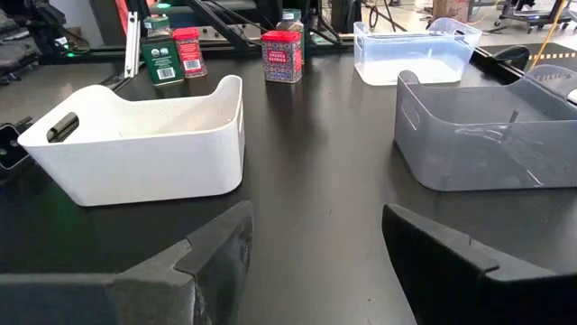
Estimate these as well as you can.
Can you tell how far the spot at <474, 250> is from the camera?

About 6.7 cm.

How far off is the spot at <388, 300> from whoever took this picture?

The camera is 20.8 cm from the spot at <388, 300>.

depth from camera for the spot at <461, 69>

Close to 52.1 cm.

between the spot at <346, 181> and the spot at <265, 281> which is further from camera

That's the spot at <346, 181>.

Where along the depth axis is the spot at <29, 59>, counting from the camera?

Approximately 66.3 cm.

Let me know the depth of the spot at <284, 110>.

That's 45.9 cm.

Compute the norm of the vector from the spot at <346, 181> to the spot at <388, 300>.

It's about 13.3 cm.

